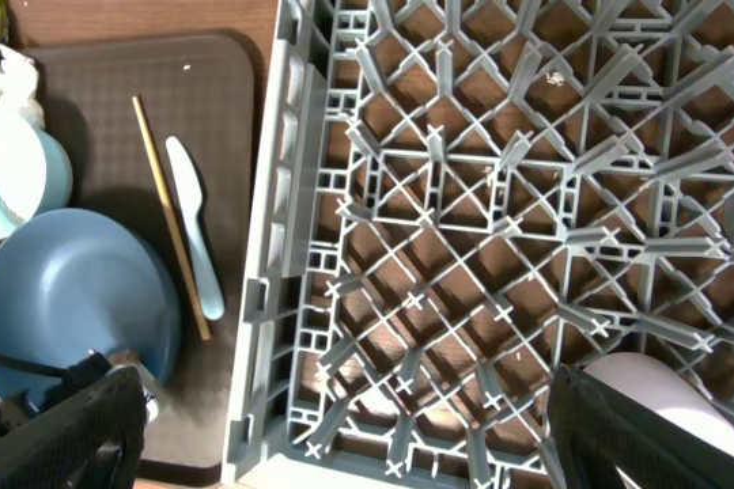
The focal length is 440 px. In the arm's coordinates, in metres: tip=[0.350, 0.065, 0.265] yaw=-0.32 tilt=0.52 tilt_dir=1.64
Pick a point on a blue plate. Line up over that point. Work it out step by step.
Blue plate: at (75, 296)
Going straight down, the gripper lands at: (422, 304)
Offset right in the picture: about -0.337 m
Offset up in the picture: about -0.003 m
Picture right, in the arm's axes = (cos(yaw), sin(yaw)) = (cos(-0.32), sin(-0.32)) = (0.949, -0.315)
Picture up, in the arm's axes = (-sin(yaw), cos(yaw)) = (0.315, 0.949)
Move = offset right * picture right + offset up * picture up = -0.337 * (0.949, -0.315) + (-0.003) * (0.315, 0.949) = (-0.321, 0.103) m
New position = tip + move = (0.350, 0.065) + (-0.321, 0.103) = (0.029, 0.168) m
Distance to move = sqrt((-0.321)^2 + 0.103^2) = 0.337 m
Lined up to begin with (within 0.02 m)? 0.337 >= 0.02, so no
